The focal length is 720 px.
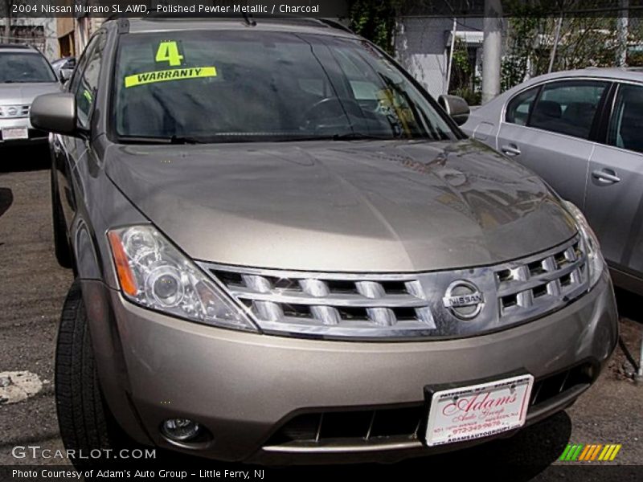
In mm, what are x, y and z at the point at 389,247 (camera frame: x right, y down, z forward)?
(190, 17, 2010)

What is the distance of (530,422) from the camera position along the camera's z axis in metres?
2.15

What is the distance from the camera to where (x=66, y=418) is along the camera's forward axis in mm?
2248

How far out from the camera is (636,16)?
10.6 m

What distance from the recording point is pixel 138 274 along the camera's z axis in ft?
6.53

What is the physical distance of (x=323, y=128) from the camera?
10.0 ft

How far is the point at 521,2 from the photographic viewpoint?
39.1 ft

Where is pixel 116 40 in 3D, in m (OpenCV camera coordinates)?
(-0.95, -0.93, 3.32)

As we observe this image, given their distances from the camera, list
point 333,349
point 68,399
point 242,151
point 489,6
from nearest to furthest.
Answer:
point 333,349 < point 68,399 < point 242,151 < point 489,6

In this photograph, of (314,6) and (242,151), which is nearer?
(242,151)

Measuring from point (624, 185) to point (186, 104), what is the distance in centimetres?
248

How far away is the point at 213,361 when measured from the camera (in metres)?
1.84

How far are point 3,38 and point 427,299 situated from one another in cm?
3179

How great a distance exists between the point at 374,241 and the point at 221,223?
439 millimetres

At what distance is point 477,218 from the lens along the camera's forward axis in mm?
2229

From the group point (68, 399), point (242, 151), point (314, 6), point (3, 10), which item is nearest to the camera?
point (68, 399)

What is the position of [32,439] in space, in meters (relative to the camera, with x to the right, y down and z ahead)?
(-1.10, 0.75, 2.72)

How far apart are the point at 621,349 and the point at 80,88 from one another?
3221mm

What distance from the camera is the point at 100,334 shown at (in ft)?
6.54

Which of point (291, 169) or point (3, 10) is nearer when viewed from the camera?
point (291, 169)

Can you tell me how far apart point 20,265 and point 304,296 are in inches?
143

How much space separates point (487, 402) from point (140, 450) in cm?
107

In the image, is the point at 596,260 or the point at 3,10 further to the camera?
the point at 3,10
